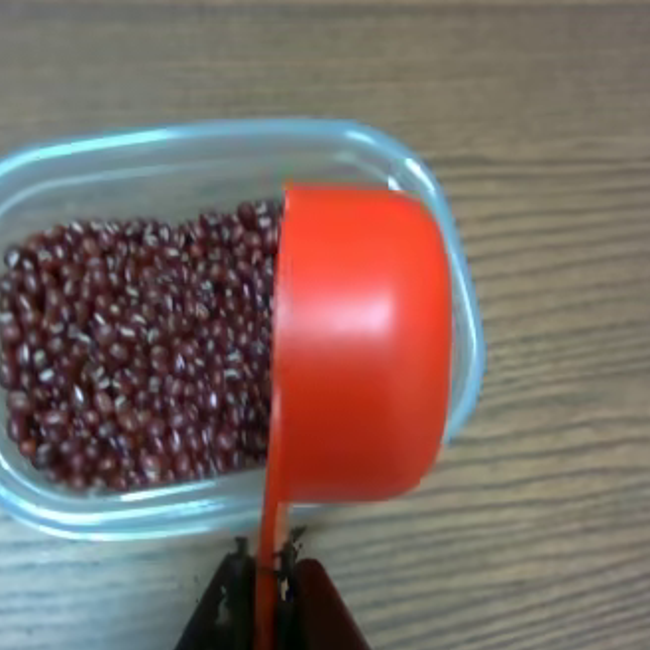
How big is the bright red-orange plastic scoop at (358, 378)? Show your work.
Real size ~ 5.1 cm
Opposite edges: (351, 500), (371, 189)
Apparent size = sqrt((371 - 351)**2 + (500 - 189)**2) = 312 px
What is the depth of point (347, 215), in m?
0.103
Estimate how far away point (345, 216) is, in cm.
10.2
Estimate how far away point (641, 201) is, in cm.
31.8
